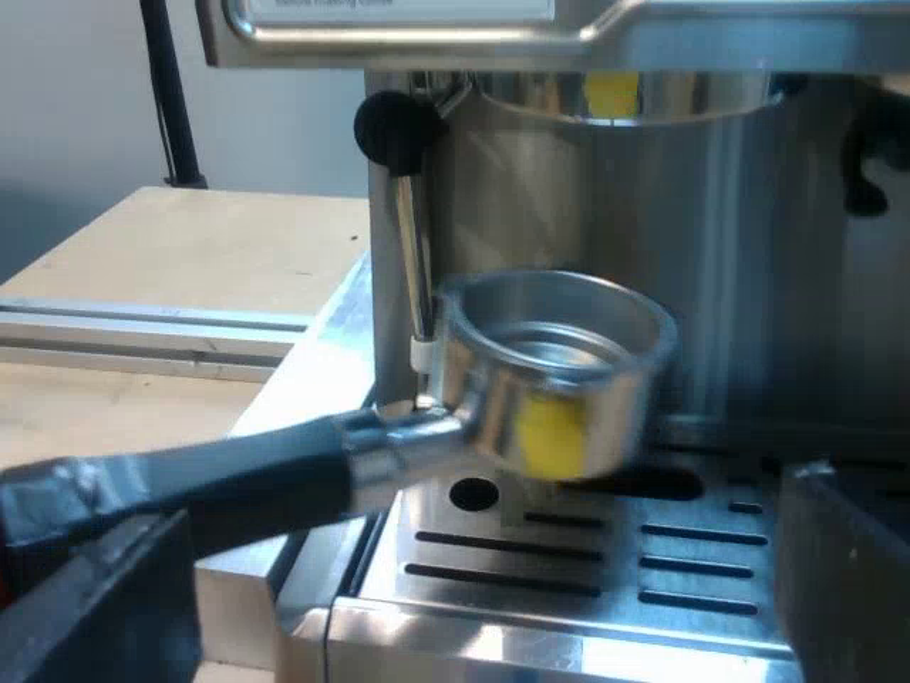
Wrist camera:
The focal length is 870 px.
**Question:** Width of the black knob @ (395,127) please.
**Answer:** ~0.027 m

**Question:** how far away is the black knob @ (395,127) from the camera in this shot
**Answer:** ~0.310 m

